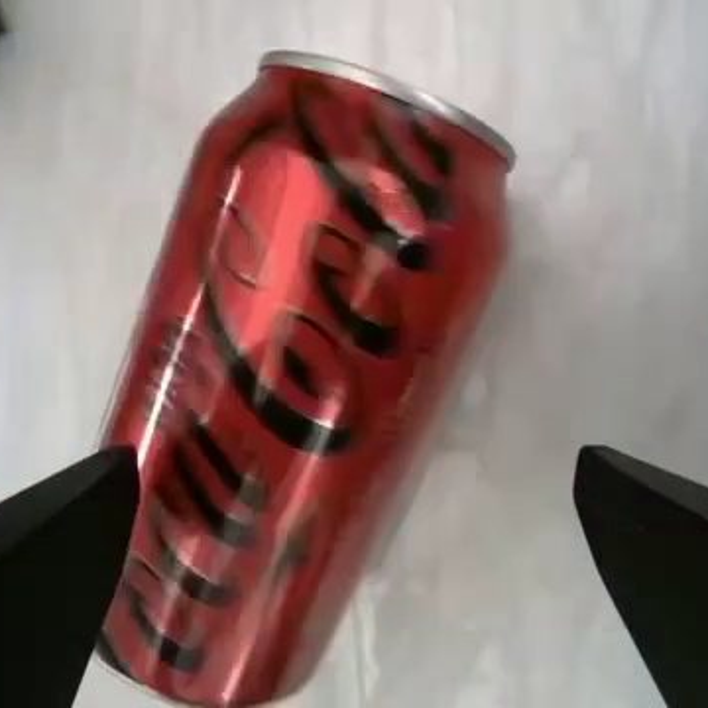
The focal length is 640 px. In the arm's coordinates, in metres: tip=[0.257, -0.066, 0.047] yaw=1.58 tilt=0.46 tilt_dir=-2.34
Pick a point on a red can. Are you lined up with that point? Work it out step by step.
Red can: pixel (297, 384)
Where the gripper would land: (352, 469)
Offset right in the picture ~ -0.008 m
Offset up in the picture ~ 0.015 m
Picture right, in the arm's axes = (cos(yaw), sin(yaw)) = (cos(1.58), sin(1.58)) = (-0.009, 1.000)
Picture up, in the arm's axes = (-sin(yaw), cos(yaw)) = (-1.000, -0.009)
Move = offset right * picture right + offset up * picture up = -0.008 * (-0.009, 1.000) + 0.015 * (-1.000, -0.009) = (-0.015, -0.008) m
Goal = tip + move = (0.257, -0.066) + (-0.015, -0.008) = (0.242, -0.074) m
Length of the move = sqrt((-0.015)**2 + (-0.008)**2) = 0.017 m
Lined up (within 0.02 m)? 0.017 < 0.02, so yes
